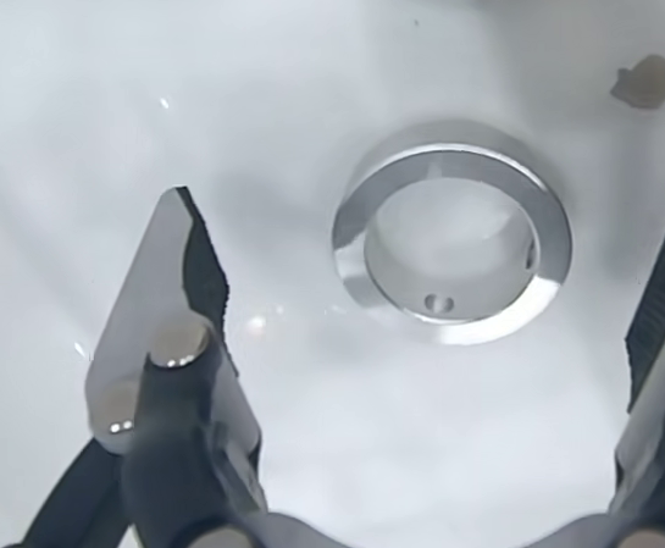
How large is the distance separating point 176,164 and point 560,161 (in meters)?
0.085

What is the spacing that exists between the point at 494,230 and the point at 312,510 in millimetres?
116

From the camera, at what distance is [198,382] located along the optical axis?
0.292 ft

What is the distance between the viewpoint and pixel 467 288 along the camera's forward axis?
0.148m

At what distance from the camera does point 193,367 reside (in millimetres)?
90

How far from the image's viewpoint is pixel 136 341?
9.8cm

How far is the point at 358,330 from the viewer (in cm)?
15.8

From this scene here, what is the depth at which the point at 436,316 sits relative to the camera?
5.92 inches

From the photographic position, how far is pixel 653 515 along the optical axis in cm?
6.3

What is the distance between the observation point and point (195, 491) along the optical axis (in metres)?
0.079

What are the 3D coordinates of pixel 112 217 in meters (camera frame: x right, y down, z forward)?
(-0.049, -0.013, 0.148)

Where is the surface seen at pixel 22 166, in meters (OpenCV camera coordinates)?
(-0.067, -0.024, 0.141)

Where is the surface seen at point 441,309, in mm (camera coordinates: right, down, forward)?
(27, 9, 150)

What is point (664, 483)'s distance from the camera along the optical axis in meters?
0.065
